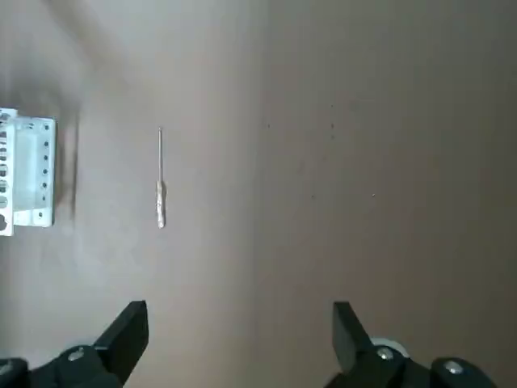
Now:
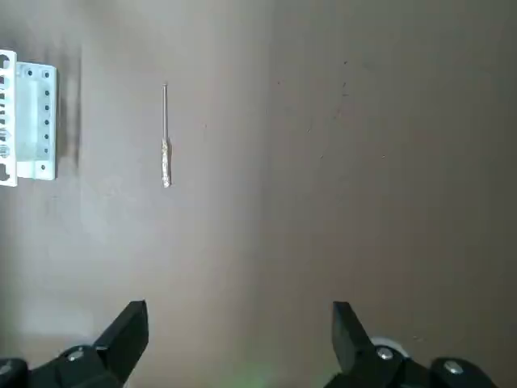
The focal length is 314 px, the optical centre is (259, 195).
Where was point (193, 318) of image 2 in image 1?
[190, 362]
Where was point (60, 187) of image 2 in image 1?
[56, 233]
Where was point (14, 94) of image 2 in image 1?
[14, 148]
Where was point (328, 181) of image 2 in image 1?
[319, 217]
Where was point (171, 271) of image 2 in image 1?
[167, 313]
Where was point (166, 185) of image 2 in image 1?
[161, 226]
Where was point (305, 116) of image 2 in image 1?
[294, 155]
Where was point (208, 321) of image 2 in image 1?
[206, 365]
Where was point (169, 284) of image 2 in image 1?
[165, 328]
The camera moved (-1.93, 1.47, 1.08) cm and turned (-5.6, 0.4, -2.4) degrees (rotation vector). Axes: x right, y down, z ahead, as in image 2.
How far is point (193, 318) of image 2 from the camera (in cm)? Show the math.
Same point in image 1: (190, 362)
Lens distortion: small
With the camera's turn undone = (190, 362) rotated by (5.6, -0.4, 2.4) degrees = (185, 322)
Disparity in x = 185 − 193 = -8 px, too small to triangulate
Depth ≈ 64.7 cm
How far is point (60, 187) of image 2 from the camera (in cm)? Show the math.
Same point in image 1: (56, 233)
Lens distortion: small
With the camera's turn undone = (56, 233) rotated by (5.6, -0.4, 2.4) degrees = (53, 194)
Disparity in x = 53 − 60 = -7 px, too small to triangulate
Depth ≈ 62.7 cm
